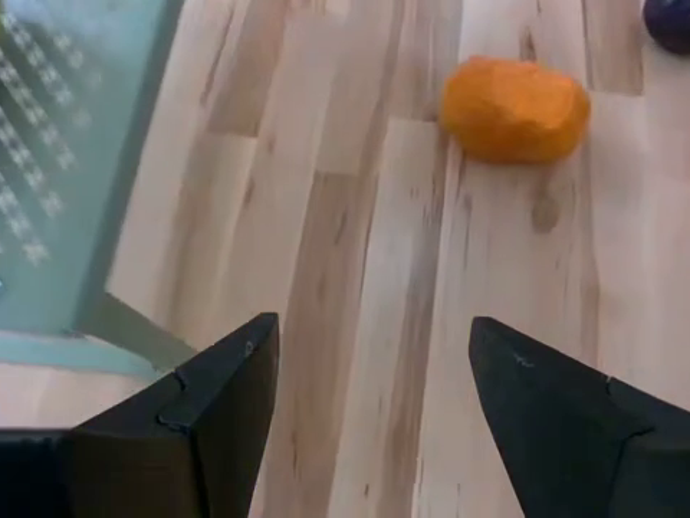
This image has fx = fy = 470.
required gripper move to reach the orange oblong fruit at (516, 107) ... Right: 98 millimeters, up: 48 millimeters and forward: 193 millimeters.
required gripper move to reach the small fruit at (689, 23) ... Right: 231 millimeters, up: 101 millimeters and forward: 254 millimeters.
